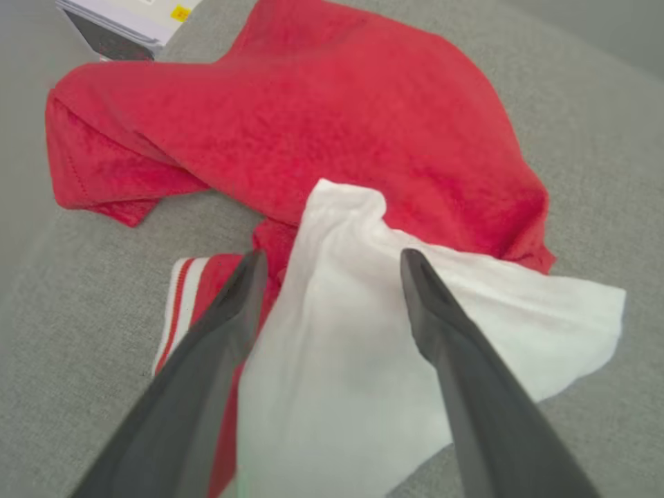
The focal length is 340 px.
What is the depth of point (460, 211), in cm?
15.0
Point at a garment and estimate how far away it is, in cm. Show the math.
Position in the image: (344, 99)
Edge pixels: (48, 154), (512, 130)
Size in the image = √((512 - 48)² + (154 - 130)²) = 465 px
Real size ≈ 20.9 cm
Depth = focal length × real size / size in the image = 340 × 20.9 / 465 = 15.3 cm
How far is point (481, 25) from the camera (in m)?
0.22
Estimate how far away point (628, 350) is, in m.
0.16
